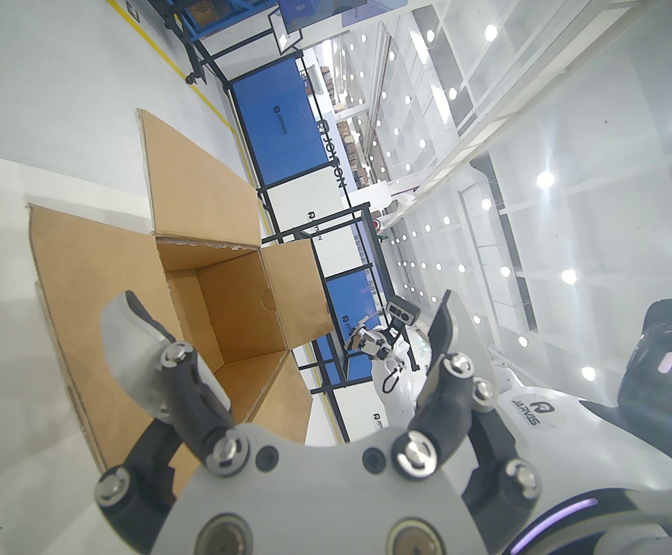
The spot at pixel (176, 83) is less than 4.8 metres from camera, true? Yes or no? yes
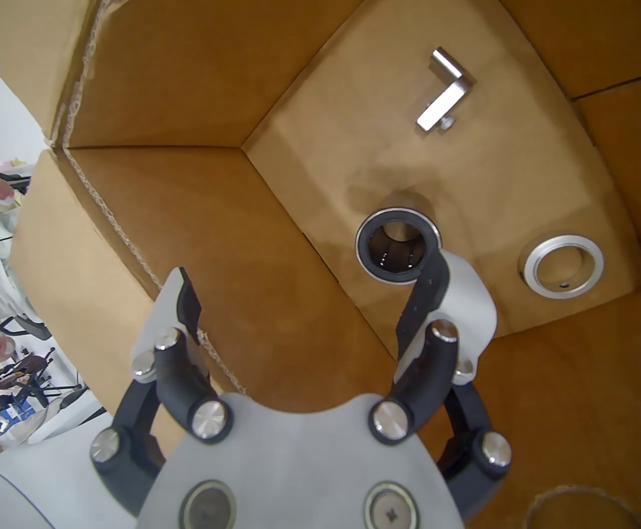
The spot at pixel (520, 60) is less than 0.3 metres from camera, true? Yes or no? yes
